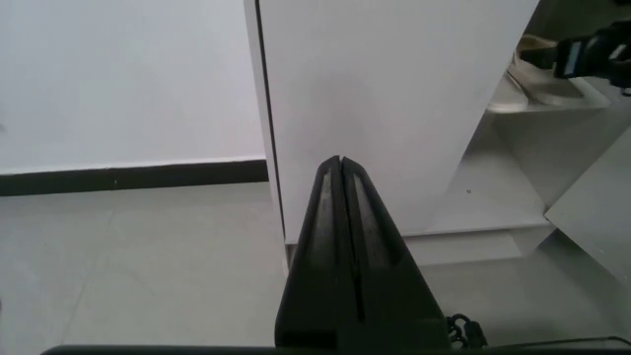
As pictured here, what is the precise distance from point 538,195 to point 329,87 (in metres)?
0.421

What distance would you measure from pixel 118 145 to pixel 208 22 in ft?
0.942

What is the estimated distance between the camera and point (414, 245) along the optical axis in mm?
557

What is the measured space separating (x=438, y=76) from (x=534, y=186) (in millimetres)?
352

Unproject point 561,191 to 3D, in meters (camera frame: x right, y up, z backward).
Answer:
(0.359, -0.016, -0.455)

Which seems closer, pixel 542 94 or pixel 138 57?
pixel 542 94

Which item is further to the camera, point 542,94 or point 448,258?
point 448,258

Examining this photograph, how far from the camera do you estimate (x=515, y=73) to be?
388 mm

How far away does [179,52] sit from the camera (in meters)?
0.458

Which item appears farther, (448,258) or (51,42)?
(448,258)

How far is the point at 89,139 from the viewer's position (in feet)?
1.806

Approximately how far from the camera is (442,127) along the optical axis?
0.307 metres

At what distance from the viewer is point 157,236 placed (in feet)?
1.898

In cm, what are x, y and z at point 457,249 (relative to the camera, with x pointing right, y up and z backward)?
(25.8, -12.3, -56.6)

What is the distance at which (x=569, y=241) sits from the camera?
0.594 metres

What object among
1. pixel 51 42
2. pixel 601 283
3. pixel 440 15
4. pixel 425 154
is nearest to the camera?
pixel 440 15

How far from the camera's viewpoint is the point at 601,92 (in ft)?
1.237

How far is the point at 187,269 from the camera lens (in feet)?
1.780

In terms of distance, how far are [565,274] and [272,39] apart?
0.633 m

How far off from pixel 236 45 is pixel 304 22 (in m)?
0.269

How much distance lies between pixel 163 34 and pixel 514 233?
2.158 feet

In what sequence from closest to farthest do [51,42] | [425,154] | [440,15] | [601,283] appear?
1. [440,15]
2. [425,154]
3. [51,42]
4. [601,283]

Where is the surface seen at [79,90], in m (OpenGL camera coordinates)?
(-0.360, 0.140, -0.487)
